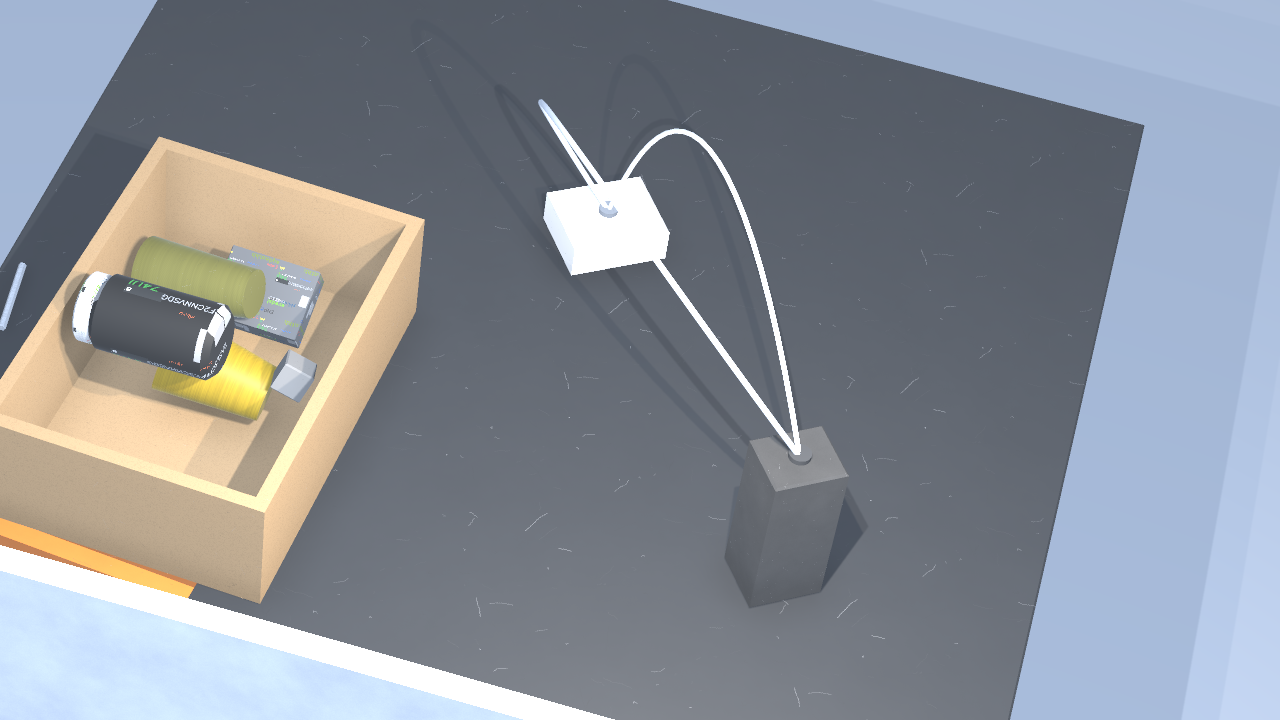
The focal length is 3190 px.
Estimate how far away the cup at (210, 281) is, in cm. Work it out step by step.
Real span ≈ 12.1 cm
Endpoints: (135, 257), (263, 298)
Span in pixels = √((263 − 135)² + (298 − 257)²) = 134 px
Distance = focal length × real span / span in pixels = 3190 × 12.1 / 134 = 288.1 cm
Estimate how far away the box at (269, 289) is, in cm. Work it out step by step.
Real span ≈ 7.4 cm
Endpoints: (255, 334), (279, 259)
Span in pixels = √((279 − 255)² + (334 − 259)²) = 79 px
Distance = focal length × real span / span in pixels = 3190 × 7.4 / 79 = 298.8 cm
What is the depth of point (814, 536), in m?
2.74
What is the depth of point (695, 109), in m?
3.22
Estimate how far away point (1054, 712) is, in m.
3.55
